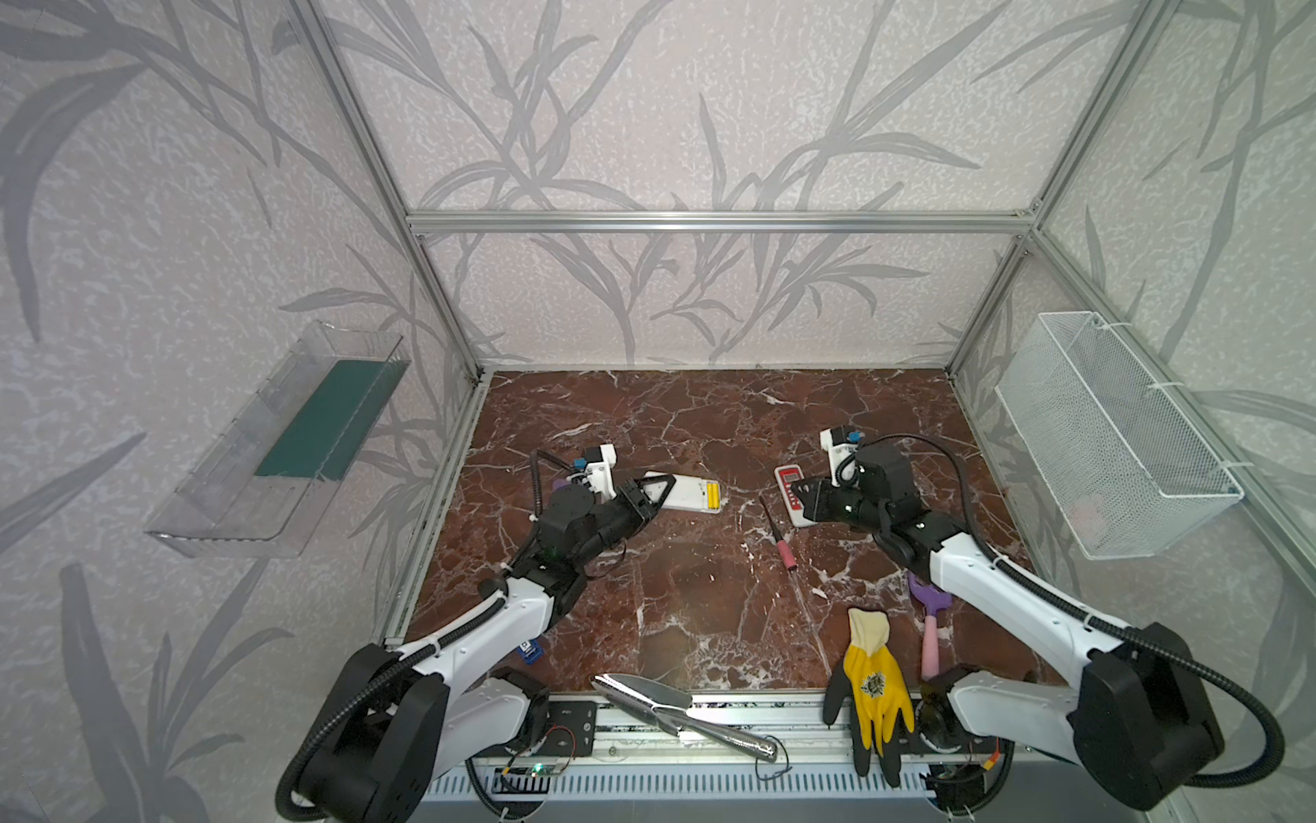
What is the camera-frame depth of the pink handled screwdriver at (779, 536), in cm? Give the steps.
Edges: (766, 504), (792, 568)
Physical span ~ 13.6 cm
Span in pixels = sqrt((792 - 766)**2 + (568 - 504)**2) = 69 px
Focal length ~ 500 px
Distance = focal length * physical span / span in pixels = 500 * 13.6 / 69 = 98.6 cm
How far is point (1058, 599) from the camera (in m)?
0.477
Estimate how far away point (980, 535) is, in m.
0.960
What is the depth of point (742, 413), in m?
1.166
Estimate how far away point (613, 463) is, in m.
0.781
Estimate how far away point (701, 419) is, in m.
1.154
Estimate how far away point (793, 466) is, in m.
1.059
